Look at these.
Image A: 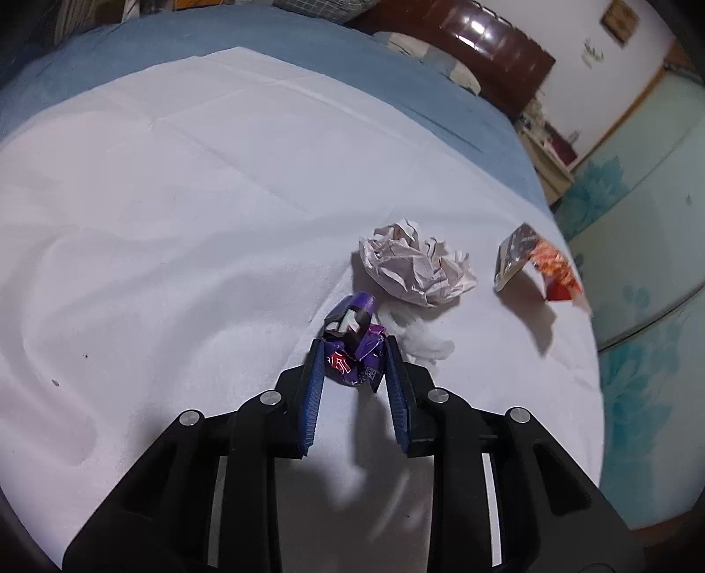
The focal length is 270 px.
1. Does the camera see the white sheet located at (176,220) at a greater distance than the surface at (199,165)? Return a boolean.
False
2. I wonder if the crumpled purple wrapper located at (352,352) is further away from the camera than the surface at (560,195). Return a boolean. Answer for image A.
False
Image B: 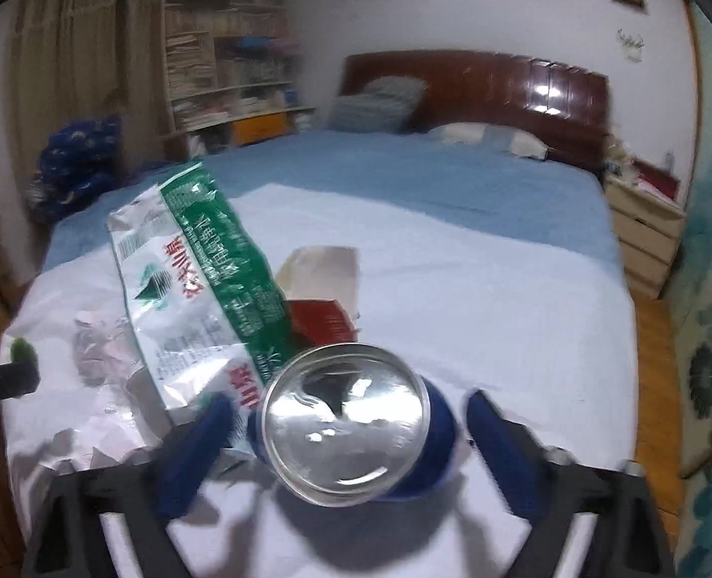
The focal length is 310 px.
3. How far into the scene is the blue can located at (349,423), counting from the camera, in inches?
About 3.2 inches
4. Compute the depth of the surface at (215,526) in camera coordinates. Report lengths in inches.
About 4.0 inches
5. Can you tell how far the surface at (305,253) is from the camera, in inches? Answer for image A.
About 5.7 inches
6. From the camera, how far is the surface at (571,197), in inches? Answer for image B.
About 27.0 inches
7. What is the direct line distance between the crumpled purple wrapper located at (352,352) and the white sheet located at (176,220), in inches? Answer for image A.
About 4.6 inches
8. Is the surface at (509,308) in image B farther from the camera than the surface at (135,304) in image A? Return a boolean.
True
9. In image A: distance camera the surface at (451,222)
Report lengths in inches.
About 9.2 inches
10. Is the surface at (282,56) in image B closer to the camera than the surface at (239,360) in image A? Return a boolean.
False
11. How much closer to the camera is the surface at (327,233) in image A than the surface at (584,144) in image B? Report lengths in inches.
40.5 inches
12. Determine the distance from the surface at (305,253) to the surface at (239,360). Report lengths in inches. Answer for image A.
About 2.7 inches
